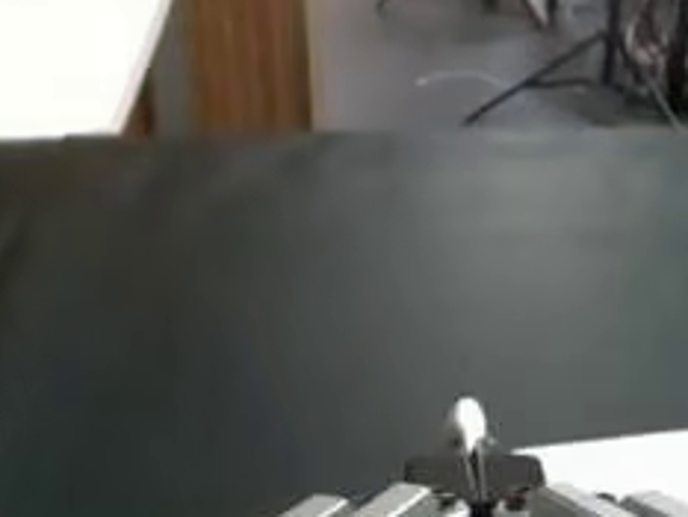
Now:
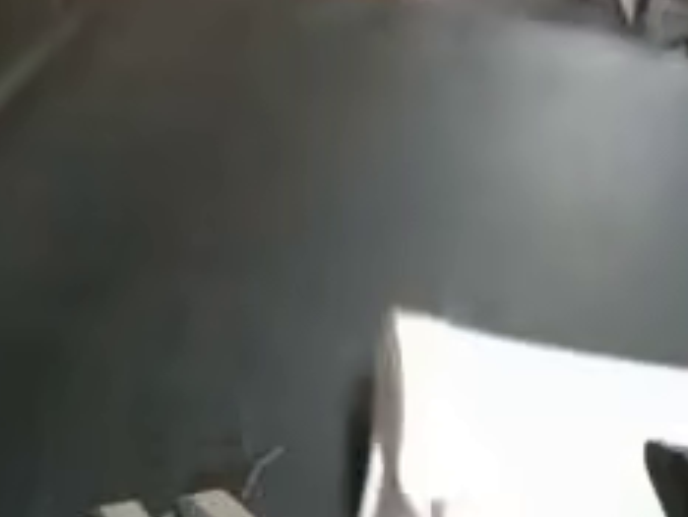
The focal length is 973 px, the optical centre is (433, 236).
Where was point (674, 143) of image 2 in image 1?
[607, 232]
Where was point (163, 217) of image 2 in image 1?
[124, 465]
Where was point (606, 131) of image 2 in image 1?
[539, 237]
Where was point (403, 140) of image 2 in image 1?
[343, 305]
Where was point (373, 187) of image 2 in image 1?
[324, 369]
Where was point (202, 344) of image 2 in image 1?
out of view
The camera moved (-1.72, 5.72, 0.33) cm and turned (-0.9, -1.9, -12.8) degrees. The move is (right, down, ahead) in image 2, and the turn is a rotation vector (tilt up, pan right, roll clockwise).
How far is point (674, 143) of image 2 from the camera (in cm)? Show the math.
Same point in image 1: (607, 232)
Lens distortion: small
Corrected for the turn = (607, 232) rotated by (0.9, 1.9, 12.8) degrees = (638, 259)
Disparity in y = 259 − 143 = 116 px
Pixels from centre = 259 − 236 = 23 px
Depth = (focal length × move down − pixels from centre × move ahead) / disparity = (973 × 5.72 − 23 × 0.33) / 116 = (5565.56 − 7.59) / 116 = 5557.97 / 116 = 47.9 cm
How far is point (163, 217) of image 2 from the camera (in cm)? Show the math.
Same point in image 1: (124, 465)
Lens distortion: small
Corrected for the turn = (124, 465) rotated by (0.9, 1.9, 12.8) degrees = (119, 377)
Disparity in y = 377 − 217 = 160 px
Pixels from centre = 377 − 236 = 141 px
Depth = (focal length × move down − pixels from centre × move ahead) / disparity = (973 × 5.72 − 141 × 0.33) / 160 = (5565.56 − 46.53) / 160 = 5519.03 / 160 = 34.5 cm
